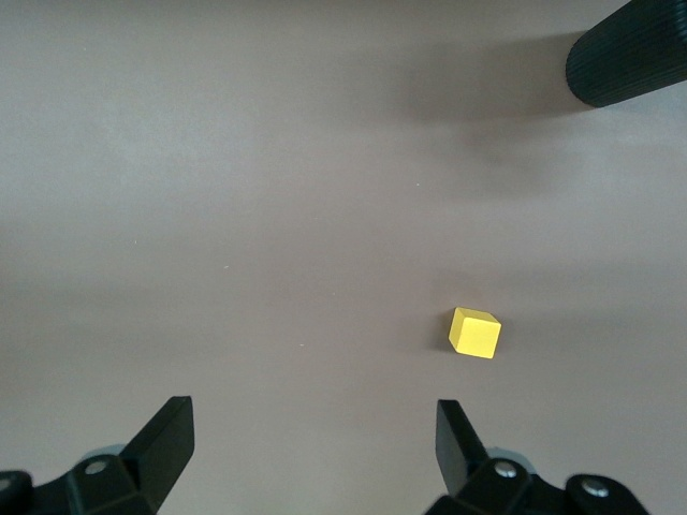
lateral correction for the yellow block seen at (x=473, y=335)	Right
remaining TCP advance to the yellow block seen at (x=473, y=335)	35.9 centimeters
